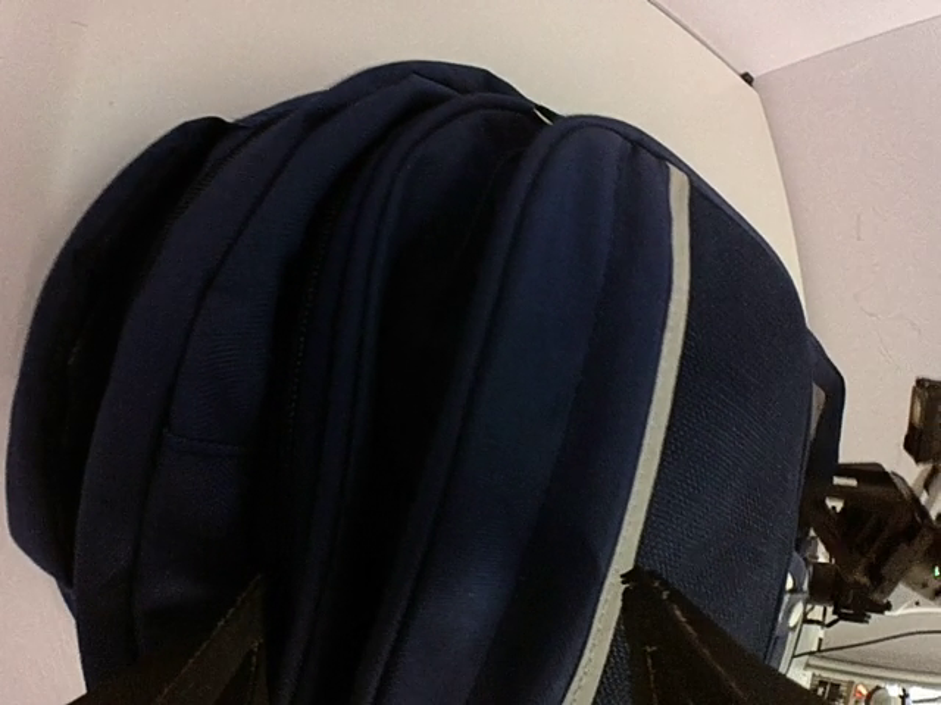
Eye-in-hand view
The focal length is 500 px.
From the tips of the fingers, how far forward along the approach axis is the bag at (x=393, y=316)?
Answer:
~36 mm.
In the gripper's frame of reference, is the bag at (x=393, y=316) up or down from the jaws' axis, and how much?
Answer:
Up 46 mm.
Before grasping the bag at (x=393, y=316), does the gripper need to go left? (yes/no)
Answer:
Yes.
